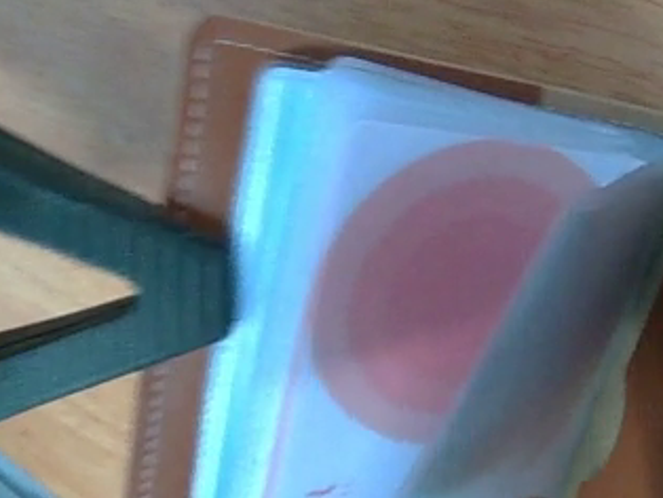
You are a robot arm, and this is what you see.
**Question:** Need the closer of point (47, 307) and point (123, 315) to the camera.
**Answer:** point (123, 315)

**Question:** From the camera, how far is point (545, 397)? [inches]
**Answer:** 5.2 inches

**Question:** Point (41, 169) — depth? [inches]
**Answer:** 5.3 inches

